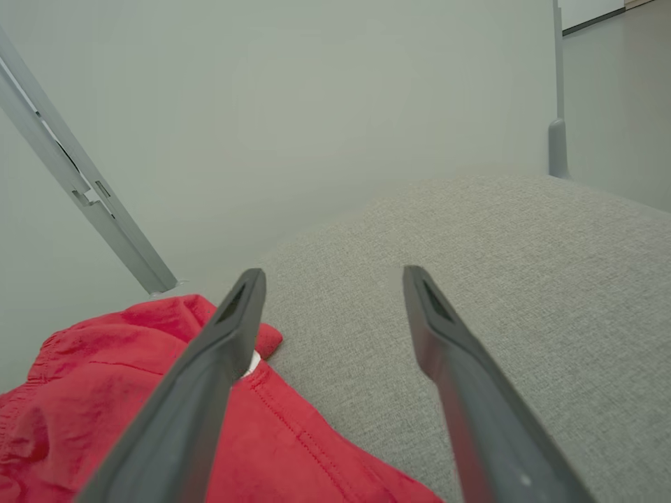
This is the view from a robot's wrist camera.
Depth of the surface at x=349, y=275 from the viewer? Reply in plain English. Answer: The photo places the surface at x=349, y=275 at a depth of 33.6 cm.
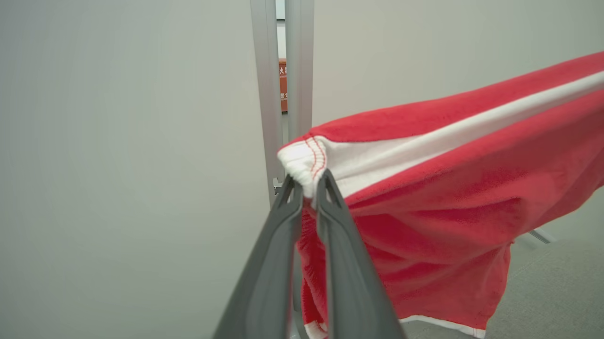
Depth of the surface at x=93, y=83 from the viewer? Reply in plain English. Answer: The photo places the surface at x=93, y=83 at a depth of 25.5 cm.
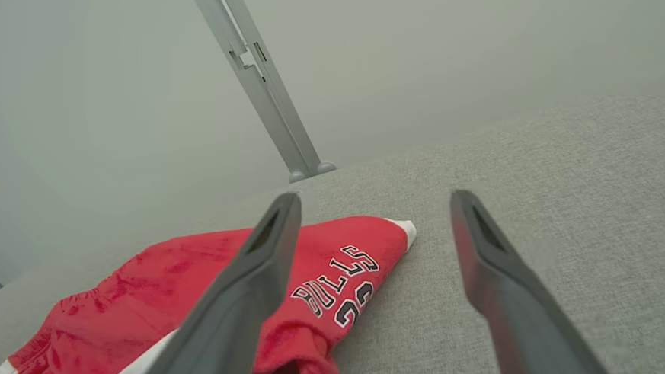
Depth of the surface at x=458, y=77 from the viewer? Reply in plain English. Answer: The photo places the surface at x=458, y=77 at a depth of 64.7 cm.
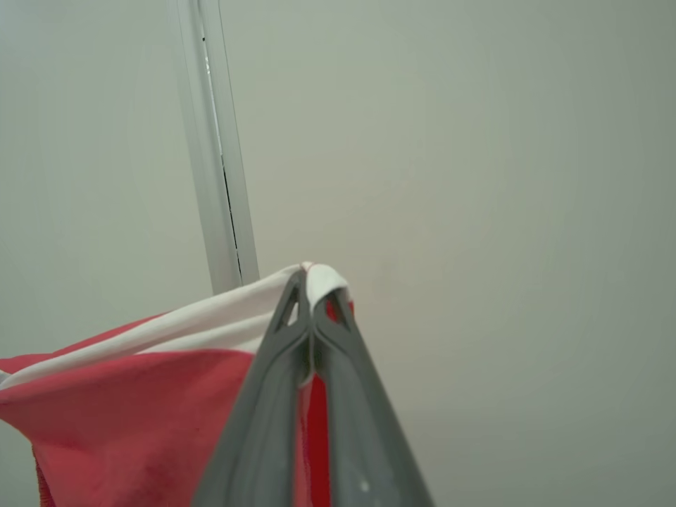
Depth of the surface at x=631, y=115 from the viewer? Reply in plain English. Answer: The photo places the surface at x=631, y=115 at a depth of 33.1 cm.
